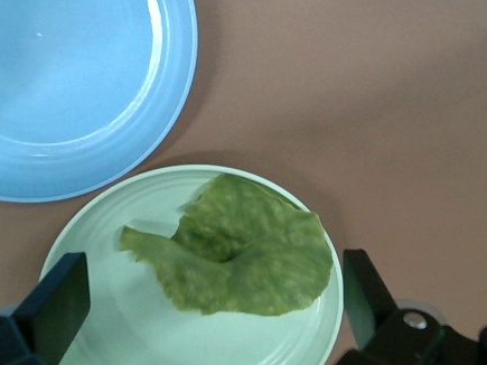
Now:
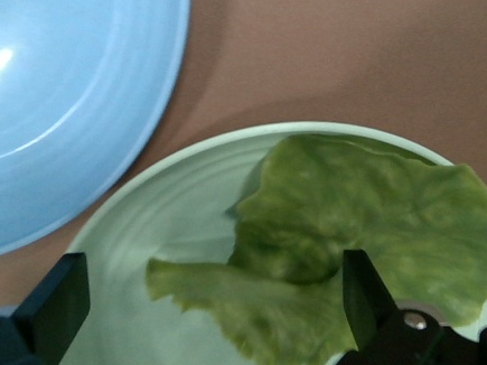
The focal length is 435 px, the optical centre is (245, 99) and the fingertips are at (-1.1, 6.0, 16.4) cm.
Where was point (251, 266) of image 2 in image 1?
[184, 244]
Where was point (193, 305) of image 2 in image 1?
[143, 259]
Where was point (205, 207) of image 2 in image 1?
[165, 202]
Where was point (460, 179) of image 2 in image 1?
[311, 221]
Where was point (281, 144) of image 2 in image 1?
[219, 177]
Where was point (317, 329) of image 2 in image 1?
[213, 289]
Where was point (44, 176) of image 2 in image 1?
[75, 162]
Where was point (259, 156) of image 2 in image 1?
[205, 180]
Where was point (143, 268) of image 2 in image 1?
[119, 230]
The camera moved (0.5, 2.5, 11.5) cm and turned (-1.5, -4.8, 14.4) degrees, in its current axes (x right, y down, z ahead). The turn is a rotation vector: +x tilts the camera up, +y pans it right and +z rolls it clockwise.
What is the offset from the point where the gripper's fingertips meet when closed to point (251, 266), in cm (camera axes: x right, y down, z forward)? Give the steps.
Same point in image 1: (184, 244)
Lens distortion: small
With the camera's turn undone = (184, 244) rotated by (1.5, 4.8, -14.4) degrees = (257, 237)
Parallax in y = 237 - 266 = -29 px
Pixels from centre = 237 - 99 = 138 px
Depth = (focal length * move down - pixels from centre * move ahead) / parallax = (435 * 2.5 - 138 * 11.5) / (-29) = (1087.5 - 1587) / (-29) = -499.5 / (-29) = 17.2 cm
Right of the camera = (x - centre x) * depth / focal length = (251 - 245) * 17.2 / 435 = 0.2 cm
Down from the camera = (y - centre y) * depth / focal length = (266 - 99) * 17.2 / 435 = 6.6 cm
Offset = (right, down, depth) - fingertips = (0.2, 6.6, 17.2) - (-1.1, 6.0, 16.4) = (1.3, 0.6, 0.8) cm
If I closed now, would that point be between the fingertips? maybe
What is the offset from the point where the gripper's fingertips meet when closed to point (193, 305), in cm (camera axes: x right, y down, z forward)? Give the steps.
Same point in image 1: (143, 259)
Lens distortion: small
With the camera's turn undone = (143, 259) rotated by (1.5, 4.8, -14.4) degrees = (222, 260)
Parallax in y = 260 - 305 = -45 px
Pixels from centre = 260 - 99 = 161 px
Depth = (focal length * move down - pixels from centre * move ahead) / parallax = (435 * 2.5 - 161 * 11.5) / (-45) = (1087.5 - 1851.5) / (-45) = -764 / (-45) = 17.0 cm
Right of the camera = (x - centre x) * depth / focal length = (193 - 245) * 17.0 / 435 = -2.0 cm
Down from the camera = (y - centre y) * depth / focal length = (305 - 99) * 17.0 / 435 = 8.1 cm
Offset = (right, down, depth) - fingertips = (-2.0, 8.1, 17.0) - (-1.1, 6.0, 16.4) = (-0.9, 2.1, 0.6) cm
If I closed now, would that point be between the fingertips? no
